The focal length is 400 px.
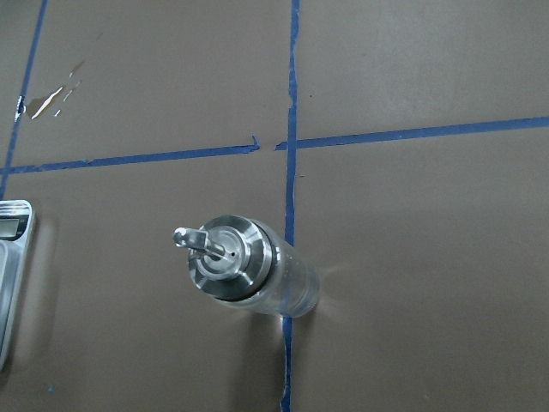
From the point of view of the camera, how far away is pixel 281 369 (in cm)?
37.0

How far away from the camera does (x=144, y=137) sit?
48.6cm

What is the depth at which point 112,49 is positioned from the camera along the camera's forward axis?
1.780 ft

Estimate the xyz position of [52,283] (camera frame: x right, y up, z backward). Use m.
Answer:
(-0.259, -0.092, -0.461)

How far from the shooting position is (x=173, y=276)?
425mm

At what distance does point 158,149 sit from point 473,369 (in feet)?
1.297

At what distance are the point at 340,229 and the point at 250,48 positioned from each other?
0.251 meters

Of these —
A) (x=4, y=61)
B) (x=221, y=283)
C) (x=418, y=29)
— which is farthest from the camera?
(x=4, y=61)

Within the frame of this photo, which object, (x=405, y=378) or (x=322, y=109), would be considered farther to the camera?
(x=322, y=109)

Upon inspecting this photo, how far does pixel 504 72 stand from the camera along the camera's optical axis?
395 millimetres

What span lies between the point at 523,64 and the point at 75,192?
1.703 ft

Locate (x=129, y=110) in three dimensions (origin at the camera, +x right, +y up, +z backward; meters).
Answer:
(-0.185, 0.120, -0.504)

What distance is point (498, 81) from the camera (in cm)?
39.4

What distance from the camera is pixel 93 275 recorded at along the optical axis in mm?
450

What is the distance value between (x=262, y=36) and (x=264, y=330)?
1.120ft

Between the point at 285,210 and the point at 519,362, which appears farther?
the point at 285,210

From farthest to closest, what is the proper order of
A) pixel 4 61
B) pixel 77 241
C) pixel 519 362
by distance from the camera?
1. pixel 4 61
2. pixel 77 241
3. pixel 519 362

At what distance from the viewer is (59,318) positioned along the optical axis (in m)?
0.445

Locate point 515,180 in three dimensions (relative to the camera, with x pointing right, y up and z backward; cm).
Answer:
(22.1, 2.2, -36.5)

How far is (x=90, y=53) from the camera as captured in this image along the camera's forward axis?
1.809 ft

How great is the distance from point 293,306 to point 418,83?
0.264 m

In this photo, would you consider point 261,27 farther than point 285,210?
Yes

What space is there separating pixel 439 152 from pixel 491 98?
0.075 m
